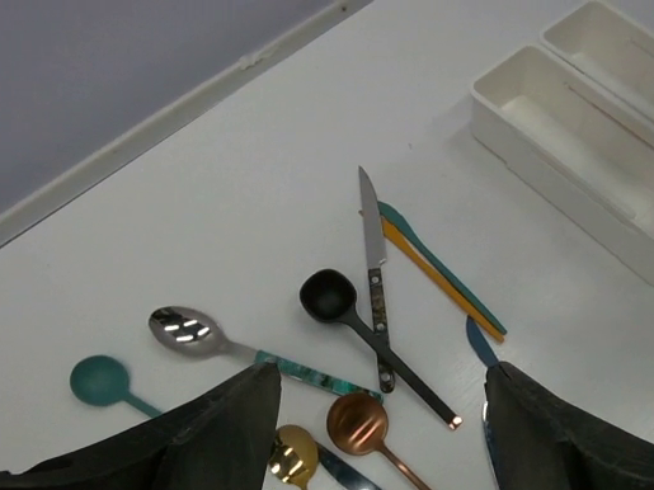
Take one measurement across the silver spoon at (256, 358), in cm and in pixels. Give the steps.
Actual span ≈ 17.9 cm
Opposite edges: (150, 316), (346, 394)
Apparent span = √((346 − 150)² + (394 − 316)²) = 211 px
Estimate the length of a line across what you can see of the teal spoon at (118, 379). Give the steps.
Actual span ≈ 3.4 cm
Opposite edges: (114, 404), (122, 364)
Apparent span = √((122 − 114)² + (404 − 364)²) = 41 px
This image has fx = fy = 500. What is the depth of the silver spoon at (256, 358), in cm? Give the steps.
Depth = focal length × actual span / apparent span = 500 × 17.9 / 211 = 42.4 cm
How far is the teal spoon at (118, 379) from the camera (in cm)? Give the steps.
Depth = focal length × actual span / apparent span = 500 × 3.4 / 41 = 41.5 cm
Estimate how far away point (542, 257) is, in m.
0.468
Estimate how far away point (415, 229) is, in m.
0.480
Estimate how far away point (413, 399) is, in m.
0.417
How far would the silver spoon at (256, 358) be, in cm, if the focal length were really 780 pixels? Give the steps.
Depth = focal length × actual span / apparent span = 780 × 17.9 / 211 = 66.2 cm
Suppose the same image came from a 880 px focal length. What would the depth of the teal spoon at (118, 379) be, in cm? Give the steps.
Depth = focal length × actual span / apparent span = 880 × 3.4 / 41 = 73.0 cm
